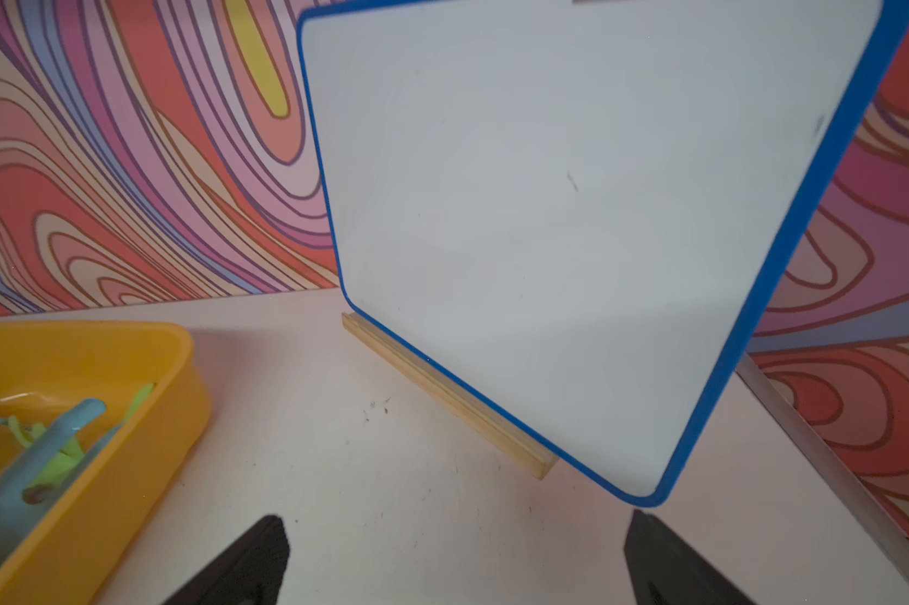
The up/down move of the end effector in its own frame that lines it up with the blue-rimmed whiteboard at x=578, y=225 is 5.3 cm up.
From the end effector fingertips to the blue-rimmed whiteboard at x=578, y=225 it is 12.1 cm.
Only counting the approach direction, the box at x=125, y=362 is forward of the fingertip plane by 20.5 cm.
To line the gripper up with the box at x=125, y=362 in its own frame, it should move 29.2 cm to the left and 8.0 cm down.
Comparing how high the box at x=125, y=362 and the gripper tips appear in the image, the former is higher.
